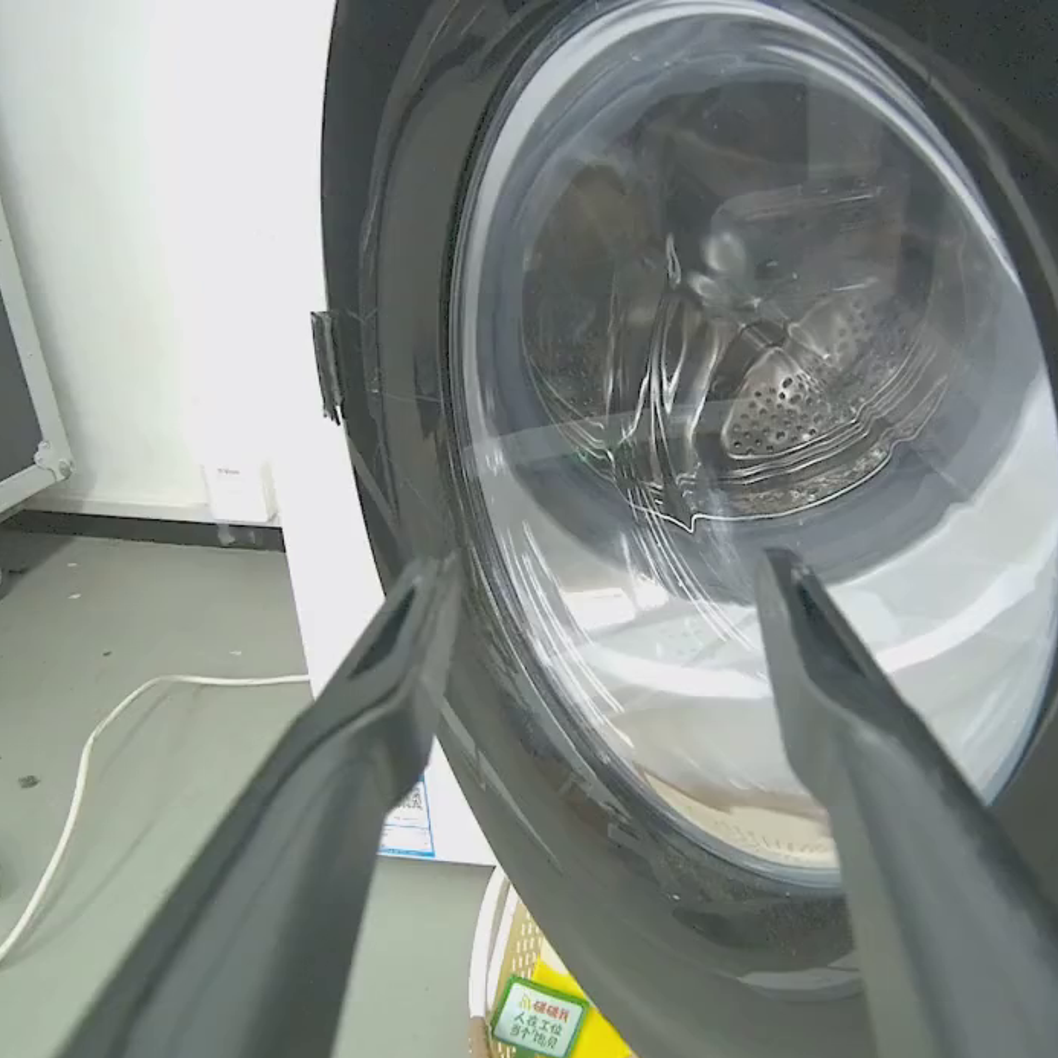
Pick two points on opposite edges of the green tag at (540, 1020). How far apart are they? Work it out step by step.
True size ≈ 4.7 cm
Opposite edges: (502, 1005), (576, 1035)
Size in the image = √((576 - 502)² + (1035 - 1005)²) = 80 px
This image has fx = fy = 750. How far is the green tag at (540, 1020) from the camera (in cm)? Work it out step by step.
Distance = focal length · true size / size in the image = 750 · 4.7 / 80 = 44.1 cm
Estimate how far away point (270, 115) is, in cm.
38.4
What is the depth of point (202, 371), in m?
1.030
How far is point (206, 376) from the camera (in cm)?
103.2
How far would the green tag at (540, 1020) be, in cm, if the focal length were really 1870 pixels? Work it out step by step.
Distance = focal length · true size / size in the image = 1870 · 4.7 / 80 = 109.9 cm
